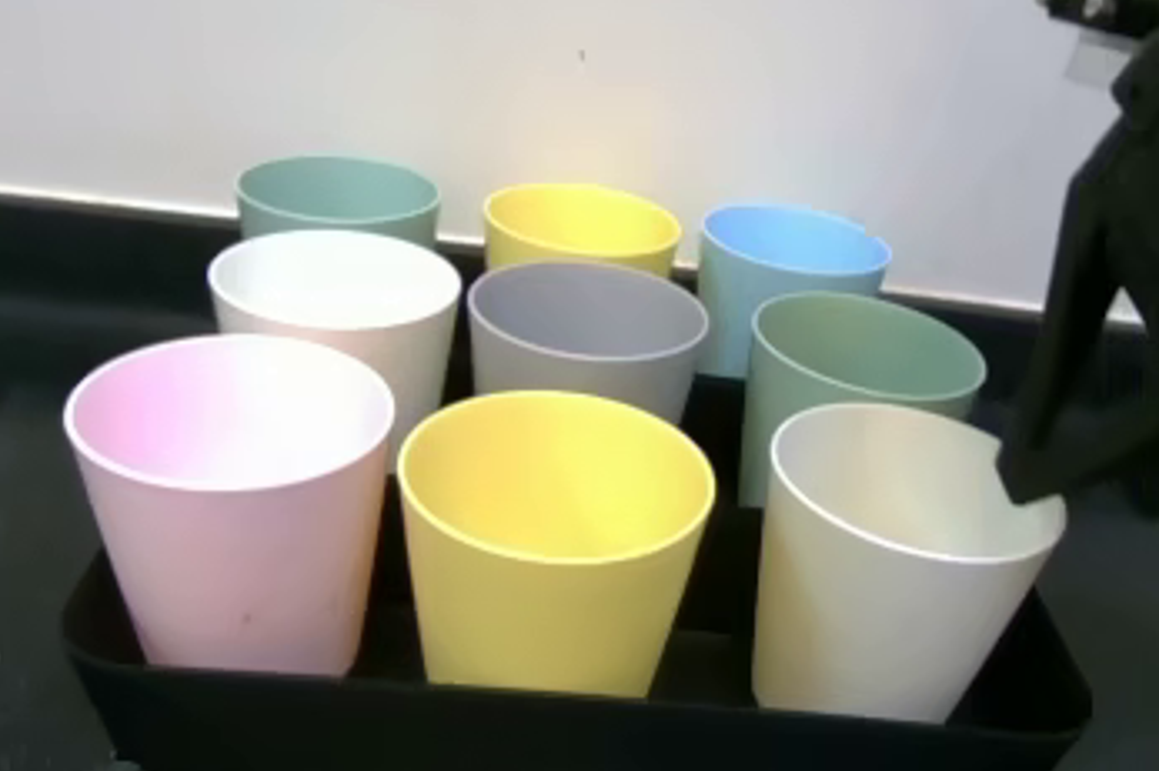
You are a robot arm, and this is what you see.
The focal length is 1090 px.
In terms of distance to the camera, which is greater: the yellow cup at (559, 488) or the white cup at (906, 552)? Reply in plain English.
The yellow cup, by depth.
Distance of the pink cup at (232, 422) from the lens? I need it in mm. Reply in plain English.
Roughly 316 millimetres.
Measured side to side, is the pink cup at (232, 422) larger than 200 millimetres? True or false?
false
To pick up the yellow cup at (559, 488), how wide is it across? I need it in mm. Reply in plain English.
It's about 70 millimetres across.
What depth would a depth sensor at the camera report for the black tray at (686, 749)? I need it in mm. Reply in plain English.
Estimated at 280 millimetres.
